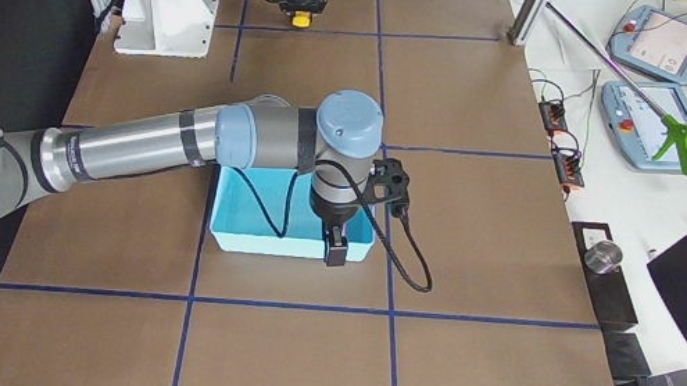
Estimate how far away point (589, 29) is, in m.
1.606
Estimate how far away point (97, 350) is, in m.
0.965
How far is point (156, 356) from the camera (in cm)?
96.1
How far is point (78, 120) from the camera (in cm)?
128.0
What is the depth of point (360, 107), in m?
0.576
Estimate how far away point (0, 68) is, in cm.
114.3
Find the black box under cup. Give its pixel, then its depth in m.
(611, 299), 1.062 m
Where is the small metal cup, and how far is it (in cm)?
(604, 256), 109.1 cm
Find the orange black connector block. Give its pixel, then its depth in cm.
(568, 163), 128.5 cm
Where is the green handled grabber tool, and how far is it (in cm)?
(682, 133), 123.9 cm
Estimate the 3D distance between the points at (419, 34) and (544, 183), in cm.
54.8
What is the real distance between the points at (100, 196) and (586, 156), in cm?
121.6
